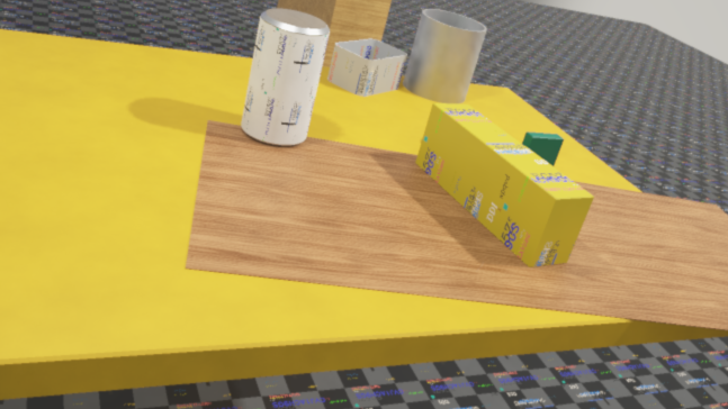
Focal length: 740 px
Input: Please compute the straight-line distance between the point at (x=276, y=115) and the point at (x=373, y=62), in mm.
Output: 233
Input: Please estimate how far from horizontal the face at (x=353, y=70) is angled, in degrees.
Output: 90
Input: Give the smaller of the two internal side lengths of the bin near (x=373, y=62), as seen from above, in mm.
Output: 59
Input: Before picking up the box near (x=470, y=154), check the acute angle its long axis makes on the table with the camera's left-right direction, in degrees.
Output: 62
